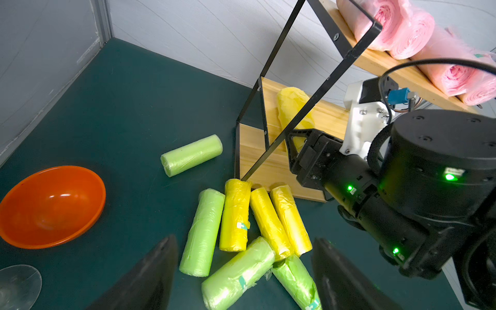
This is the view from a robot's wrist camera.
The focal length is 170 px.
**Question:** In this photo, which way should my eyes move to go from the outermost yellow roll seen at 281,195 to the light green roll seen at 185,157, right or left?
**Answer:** left

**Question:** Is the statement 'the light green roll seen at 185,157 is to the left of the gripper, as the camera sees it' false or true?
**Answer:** true

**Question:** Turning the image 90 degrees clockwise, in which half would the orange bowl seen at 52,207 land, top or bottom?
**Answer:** top

